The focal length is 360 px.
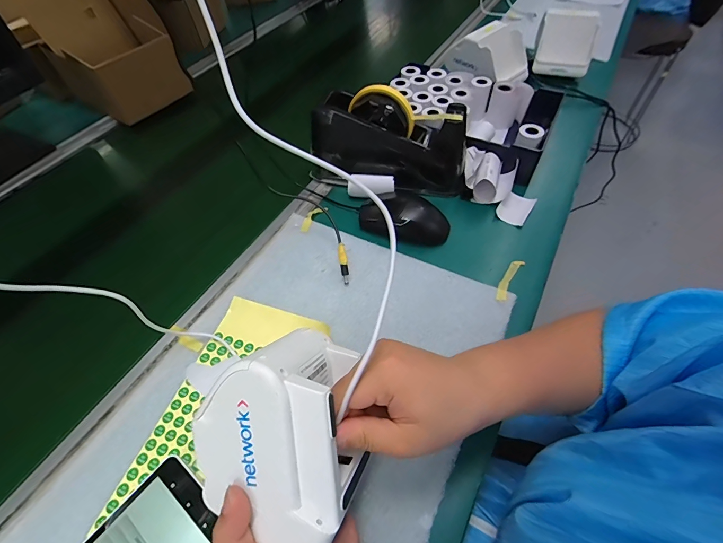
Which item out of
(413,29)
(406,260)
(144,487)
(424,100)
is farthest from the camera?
(413,29)

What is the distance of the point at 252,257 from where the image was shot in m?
0.446

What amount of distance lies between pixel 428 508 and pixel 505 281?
9.41 inches

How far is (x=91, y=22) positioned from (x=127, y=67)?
0.462ft

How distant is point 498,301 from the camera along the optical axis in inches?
15.26

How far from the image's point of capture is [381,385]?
0.211 meters

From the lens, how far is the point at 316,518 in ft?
0.662

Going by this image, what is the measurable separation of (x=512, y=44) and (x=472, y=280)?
1.508 feet

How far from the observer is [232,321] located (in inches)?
15.18

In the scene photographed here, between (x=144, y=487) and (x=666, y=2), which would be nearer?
(x=144, y=487)

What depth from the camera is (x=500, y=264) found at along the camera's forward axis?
16.76 inches

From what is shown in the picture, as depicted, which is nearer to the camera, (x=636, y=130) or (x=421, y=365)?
(x=421, y=365)

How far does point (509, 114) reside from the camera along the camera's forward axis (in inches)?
22.34

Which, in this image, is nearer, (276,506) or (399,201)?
(276,506)

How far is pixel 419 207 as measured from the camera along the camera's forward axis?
44.4 centimetres

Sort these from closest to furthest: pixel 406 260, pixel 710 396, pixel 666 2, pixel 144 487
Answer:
pixel 710 396 < pixel 144 487 < pixel 406 260 < pixel 666 2

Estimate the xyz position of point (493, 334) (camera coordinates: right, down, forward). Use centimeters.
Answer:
(13.5, 6.4, 36.9)

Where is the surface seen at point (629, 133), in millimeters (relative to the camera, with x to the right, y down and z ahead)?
(1361, -699, 1832)

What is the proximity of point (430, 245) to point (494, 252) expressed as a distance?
0.253ft

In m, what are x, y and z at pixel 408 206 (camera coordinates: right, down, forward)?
(0.059, -0.081, 0.448)

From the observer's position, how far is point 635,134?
1826mm

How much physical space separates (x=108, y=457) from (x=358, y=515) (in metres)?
0.222

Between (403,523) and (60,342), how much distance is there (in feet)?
2.269
